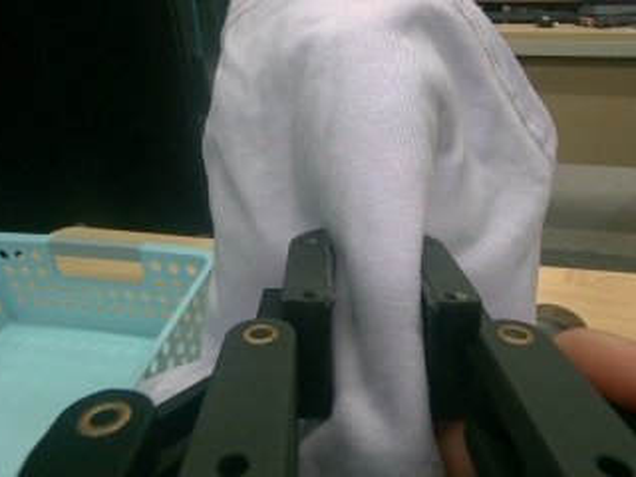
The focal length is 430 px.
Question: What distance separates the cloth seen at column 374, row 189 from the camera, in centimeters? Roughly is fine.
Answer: 9 centimeters

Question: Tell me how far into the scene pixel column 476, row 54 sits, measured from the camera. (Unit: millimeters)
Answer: 125 millimeters

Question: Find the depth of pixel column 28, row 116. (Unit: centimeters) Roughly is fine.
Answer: 130 centimeters

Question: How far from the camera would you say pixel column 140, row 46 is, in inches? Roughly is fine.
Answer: 47 inches

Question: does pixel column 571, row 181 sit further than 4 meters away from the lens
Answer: no

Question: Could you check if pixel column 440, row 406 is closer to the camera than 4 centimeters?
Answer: no

